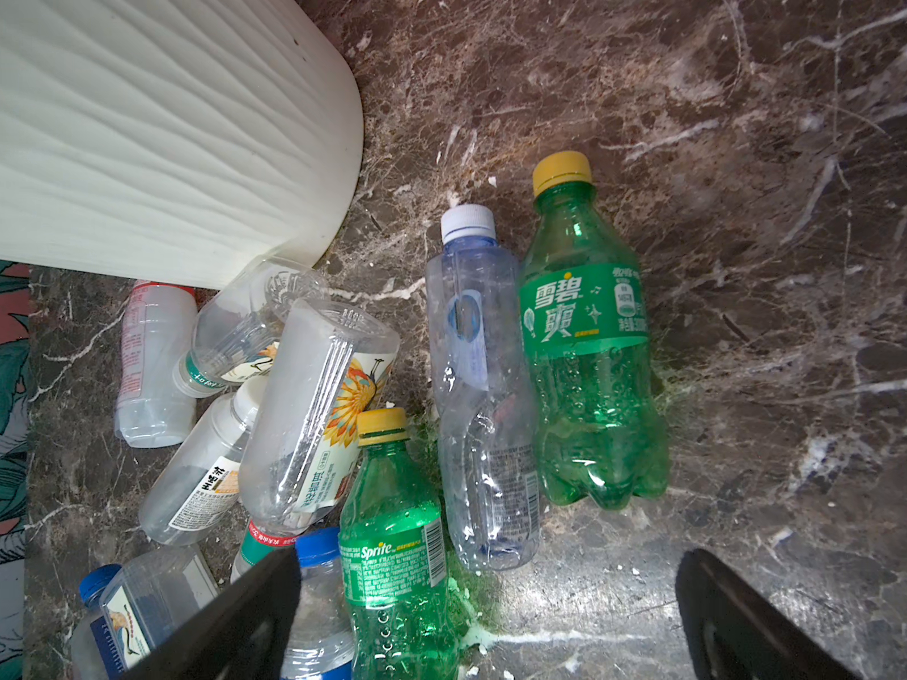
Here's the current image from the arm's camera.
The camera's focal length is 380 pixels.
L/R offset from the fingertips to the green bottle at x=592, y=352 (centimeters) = right by 4.5
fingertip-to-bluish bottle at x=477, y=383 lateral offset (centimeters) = left by 0.6
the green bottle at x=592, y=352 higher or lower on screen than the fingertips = higher
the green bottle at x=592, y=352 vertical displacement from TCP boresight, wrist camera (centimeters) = up by 1.3
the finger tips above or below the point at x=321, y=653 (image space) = above
